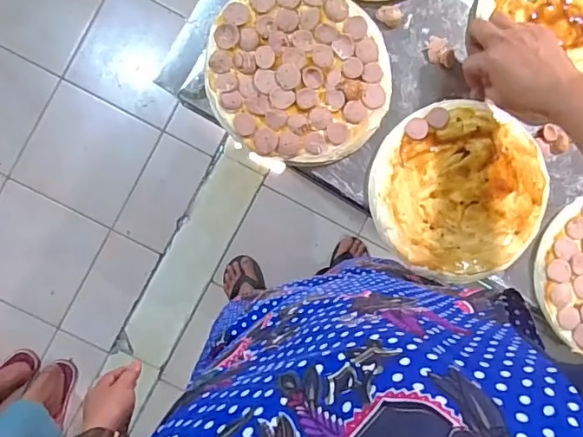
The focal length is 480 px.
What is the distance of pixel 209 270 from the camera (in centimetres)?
139.0

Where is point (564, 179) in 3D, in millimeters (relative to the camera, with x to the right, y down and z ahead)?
(335, -48, 563)

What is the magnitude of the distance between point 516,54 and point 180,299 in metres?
1.145

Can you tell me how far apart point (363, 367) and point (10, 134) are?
1.510 m

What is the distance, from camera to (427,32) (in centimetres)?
55.7

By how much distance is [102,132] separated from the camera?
4.583 feet

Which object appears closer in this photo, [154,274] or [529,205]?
[529,205]

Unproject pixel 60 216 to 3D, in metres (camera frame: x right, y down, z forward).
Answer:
(-0.643, -0.007, 1.412)

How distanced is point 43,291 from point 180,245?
1.287 ft

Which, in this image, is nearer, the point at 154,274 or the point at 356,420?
the point at 356,420

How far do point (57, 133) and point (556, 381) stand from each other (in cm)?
148.1

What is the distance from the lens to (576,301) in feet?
1.758

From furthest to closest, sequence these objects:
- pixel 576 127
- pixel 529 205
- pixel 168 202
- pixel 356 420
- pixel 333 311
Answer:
pixel 168 202 > pixel 529 205 > pixel 576 127 > pixel 333 311 > pixel 356 420

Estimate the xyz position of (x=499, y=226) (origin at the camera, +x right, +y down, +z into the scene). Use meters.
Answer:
(0.240, 0.009, 0.536)

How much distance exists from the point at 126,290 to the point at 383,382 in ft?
4.350

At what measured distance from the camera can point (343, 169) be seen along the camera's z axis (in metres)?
0.558

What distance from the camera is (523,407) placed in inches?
7.17

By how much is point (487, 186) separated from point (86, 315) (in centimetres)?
121.4

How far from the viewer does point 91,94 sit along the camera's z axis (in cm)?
140.4

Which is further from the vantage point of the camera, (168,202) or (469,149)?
(168,202)

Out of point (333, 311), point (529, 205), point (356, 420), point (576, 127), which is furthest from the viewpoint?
point (529, 205)

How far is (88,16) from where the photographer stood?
1435mm

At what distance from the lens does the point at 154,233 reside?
1.397 metres
